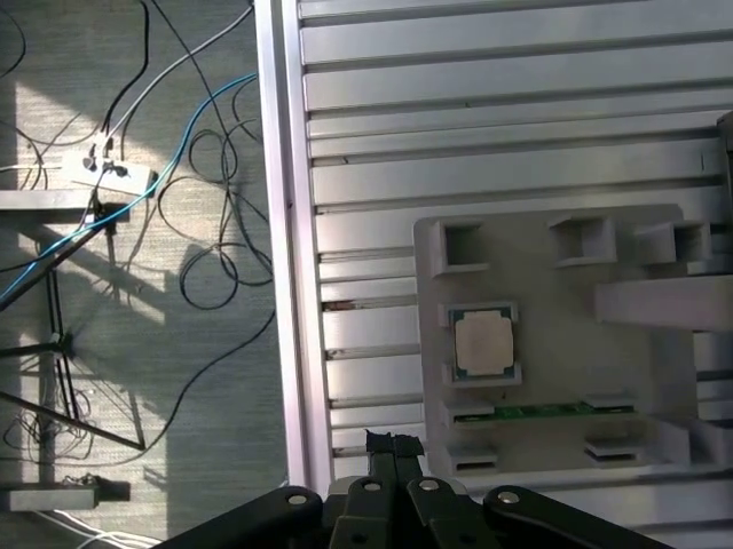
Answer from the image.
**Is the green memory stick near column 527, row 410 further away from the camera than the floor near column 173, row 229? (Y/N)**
N

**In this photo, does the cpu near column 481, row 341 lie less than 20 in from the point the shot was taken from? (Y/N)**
Y

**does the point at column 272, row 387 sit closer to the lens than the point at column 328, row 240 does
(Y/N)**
N

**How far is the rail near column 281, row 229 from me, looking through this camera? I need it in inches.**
~14.6 in

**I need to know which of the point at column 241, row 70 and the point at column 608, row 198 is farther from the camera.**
the point at column 241, row 70

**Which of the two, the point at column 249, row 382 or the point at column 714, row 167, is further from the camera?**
the point at column 249, row 382

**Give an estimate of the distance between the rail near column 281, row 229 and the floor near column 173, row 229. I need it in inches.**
~38.2 in

